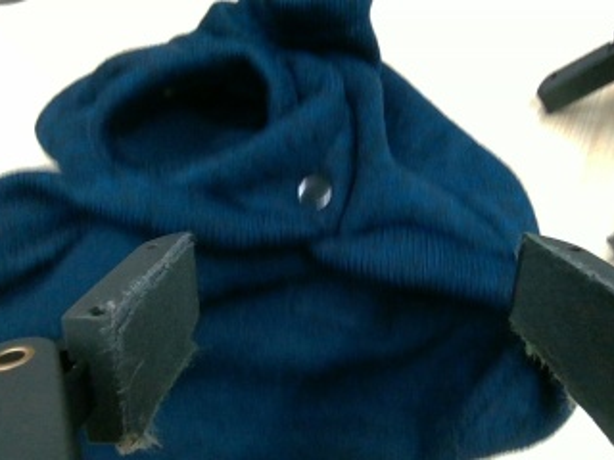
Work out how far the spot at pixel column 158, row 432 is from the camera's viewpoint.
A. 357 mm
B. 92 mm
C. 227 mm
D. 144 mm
D
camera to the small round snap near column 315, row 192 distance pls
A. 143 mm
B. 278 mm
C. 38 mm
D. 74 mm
A
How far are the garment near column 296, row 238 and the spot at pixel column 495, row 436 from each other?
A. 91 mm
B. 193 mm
A
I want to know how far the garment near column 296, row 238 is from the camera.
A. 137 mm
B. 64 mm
A
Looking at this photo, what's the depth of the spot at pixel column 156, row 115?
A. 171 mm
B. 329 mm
A
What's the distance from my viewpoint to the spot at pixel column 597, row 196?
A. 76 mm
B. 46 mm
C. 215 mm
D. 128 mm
C
